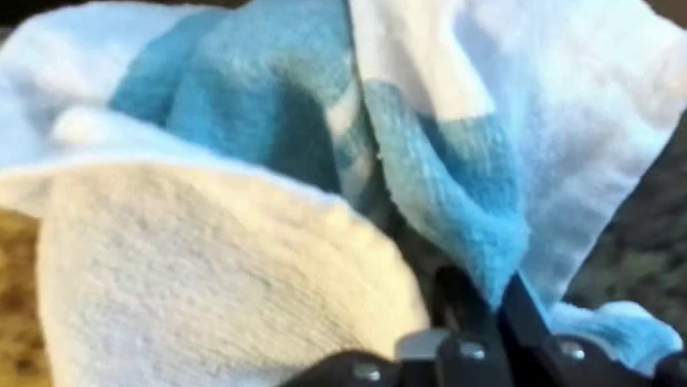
Using depth, how far is pixel (593, 113) from pixel (157, 116)? (in m) Number only.

0.097

Tell me the distance between the camera and pixel (409, 163). (in m) Number only.

0.153

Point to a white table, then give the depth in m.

not in view

